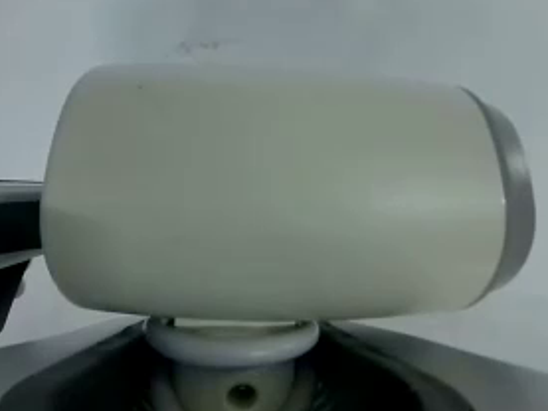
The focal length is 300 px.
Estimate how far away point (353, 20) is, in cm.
30.1
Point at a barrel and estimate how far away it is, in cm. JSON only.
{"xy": [275, 188], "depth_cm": 6.0}
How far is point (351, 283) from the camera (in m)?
0.062
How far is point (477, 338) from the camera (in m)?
0.304
